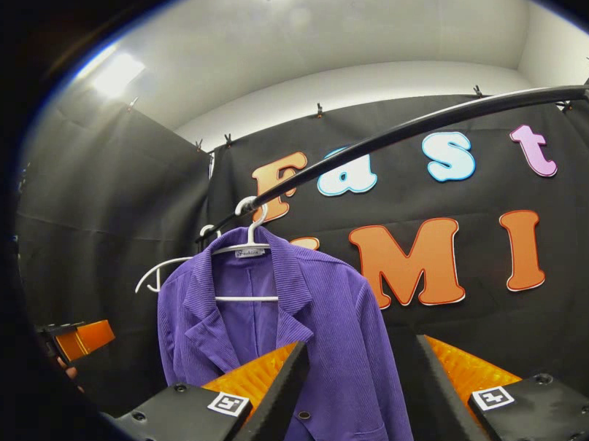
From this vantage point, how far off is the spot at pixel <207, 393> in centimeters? 6.8
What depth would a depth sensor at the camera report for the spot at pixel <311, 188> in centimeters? 94.8
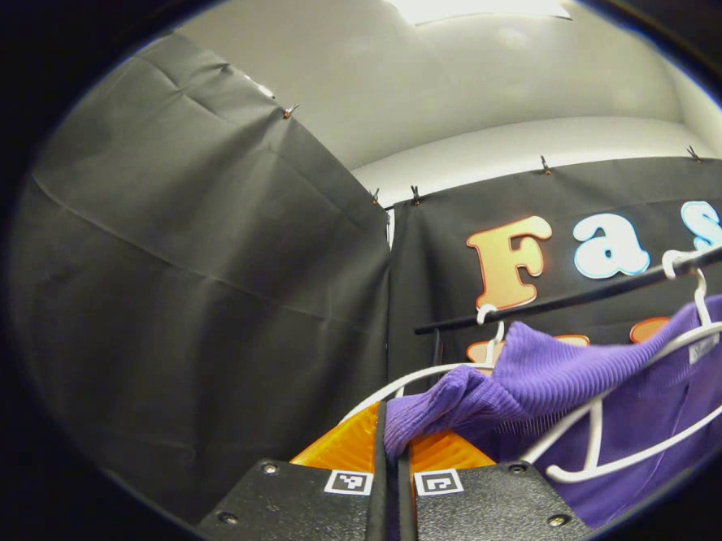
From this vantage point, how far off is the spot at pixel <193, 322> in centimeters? 39.7
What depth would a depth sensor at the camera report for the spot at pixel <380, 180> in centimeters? 224.8
